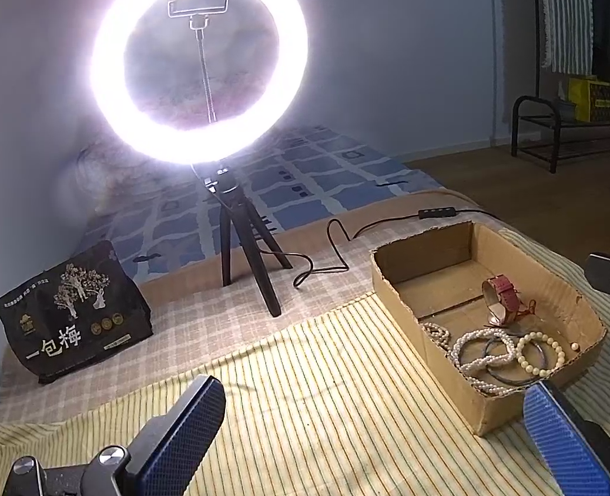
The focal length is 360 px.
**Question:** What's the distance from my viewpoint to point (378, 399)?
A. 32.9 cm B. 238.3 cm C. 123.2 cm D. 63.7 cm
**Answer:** A.

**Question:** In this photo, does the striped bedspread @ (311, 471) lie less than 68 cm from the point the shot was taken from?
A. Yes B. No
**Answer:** A.

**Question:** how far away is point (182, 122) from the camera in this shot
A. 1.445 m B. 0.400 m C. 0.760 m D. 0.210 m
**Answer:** B.

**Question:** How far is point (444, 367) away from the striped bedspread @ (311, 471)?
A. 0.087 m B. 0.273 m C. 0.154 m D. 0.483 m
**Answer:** C.

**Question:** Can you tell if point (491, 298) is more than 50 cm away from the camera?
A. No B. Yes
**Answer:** A.

